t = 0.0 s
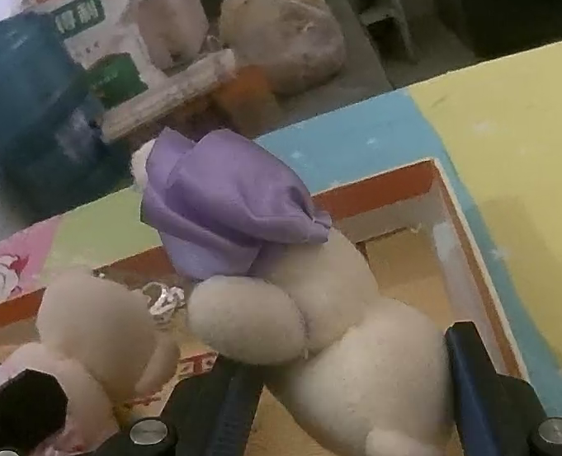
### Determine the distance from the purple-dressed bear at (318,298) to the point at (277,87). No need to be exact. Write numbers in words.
eight hundred forty-six millimetres

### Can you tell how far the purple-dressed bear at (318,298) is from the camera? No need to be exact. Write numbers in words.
one hundred four millimetres

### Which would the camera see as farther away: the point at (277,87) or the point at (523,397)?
the point at (277,87)

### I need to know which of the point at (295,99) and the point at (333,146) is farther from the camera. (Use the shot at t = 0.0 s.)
the point at (295,99)

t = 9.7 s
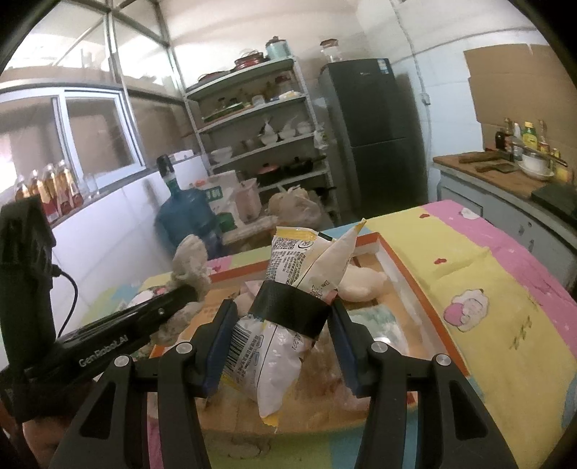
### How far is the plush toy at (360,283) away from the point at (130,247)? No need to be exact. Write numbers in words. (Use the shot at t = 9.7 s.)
eight hundred sixty-five millimetres

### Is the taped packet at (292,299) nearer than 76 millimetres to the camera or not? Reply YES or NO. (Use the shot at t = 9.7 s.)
NO

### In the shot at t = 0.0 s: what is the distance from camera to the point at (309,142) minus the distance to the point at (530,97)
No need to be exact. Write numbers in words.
fifty-one millimetres

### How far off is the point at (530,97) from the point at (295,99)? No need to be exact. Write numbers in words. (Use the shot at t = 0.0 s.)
seven hundred nine millimetres

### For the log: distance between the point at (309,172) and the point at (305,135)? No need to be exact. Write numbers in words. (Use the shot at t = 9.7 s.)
three hundred forty-two millimetres

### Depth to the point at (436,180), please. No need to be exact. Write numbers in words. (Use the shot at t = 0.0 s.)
one hundred eighty-five millimetres

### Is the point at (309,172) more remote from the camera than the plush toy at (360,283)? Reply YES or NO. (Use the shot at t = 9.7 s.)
YES

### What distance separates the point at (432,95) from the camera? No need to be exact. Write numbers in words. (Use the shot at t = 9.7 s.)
one thousand one hundred twenty-six millimetres

